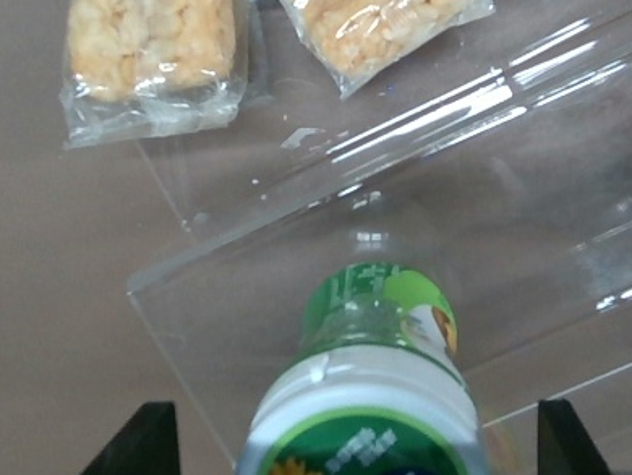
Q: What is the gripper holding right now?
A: Nothing
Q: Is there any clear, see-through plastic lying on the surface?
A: Yes, there is.
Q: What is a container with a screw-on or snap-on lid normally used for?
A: It is used to store things and keep them closed up.
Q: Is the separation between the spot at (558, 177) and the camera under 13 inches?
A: yep
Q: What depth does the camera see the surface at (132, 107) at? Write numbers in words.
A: nine inches
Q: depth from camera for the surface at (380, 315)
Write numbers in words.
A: six inches
